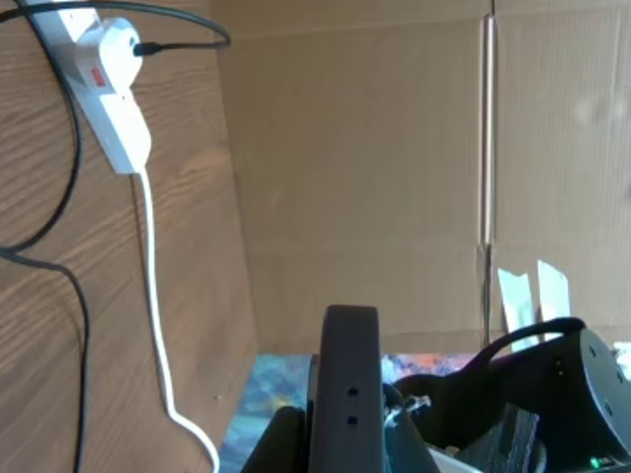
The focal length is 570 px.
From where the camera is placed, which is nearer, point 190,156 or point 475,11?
point 190,156

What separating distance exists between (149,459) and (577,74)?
2.713ft

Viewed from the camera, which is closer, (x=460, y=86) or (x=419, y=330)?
(x=460, y=86)

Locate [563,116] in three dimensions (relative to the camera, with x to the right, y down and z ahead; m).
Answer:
(0.402, -0.195, 0.922)

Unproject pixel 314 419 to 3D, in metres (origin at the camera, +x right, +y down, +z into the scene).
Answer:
(0.000, 0.026, 0.080)

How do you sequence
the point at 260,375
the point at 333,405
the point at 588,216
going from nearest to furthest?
the point at 333,405 < the point at 588,216 < the point at 260,375

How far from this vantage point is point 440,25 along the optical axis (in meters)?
0.899

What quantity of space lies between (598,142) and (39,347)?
86.8 cm

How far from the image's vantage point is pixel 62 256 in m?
0.481

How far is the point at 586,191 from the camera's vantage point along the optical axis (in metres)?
0.958

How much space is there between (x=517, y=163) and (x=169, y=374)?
0.651 m

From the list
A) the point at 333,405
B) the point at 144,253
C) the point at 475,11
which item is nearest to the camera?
the point at 333,405

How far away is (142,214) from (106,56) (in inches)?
8.31

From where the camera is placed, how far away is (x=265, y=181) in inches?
39.98

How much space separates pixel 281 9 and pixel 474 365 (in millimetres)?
779

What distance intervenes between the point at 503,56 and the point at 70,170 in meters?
0.692

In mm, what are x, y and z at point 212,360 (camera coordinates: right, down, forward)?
(-154, 185, 855)

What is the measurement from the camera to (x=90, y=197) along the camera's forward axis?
1.740ft

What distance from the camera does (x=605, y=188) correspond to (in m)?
0.952

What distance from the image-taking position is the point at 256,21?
3.039ft

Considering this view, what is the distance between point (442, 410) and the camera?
278 mm

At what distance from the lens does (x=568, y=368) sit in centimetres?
23.7
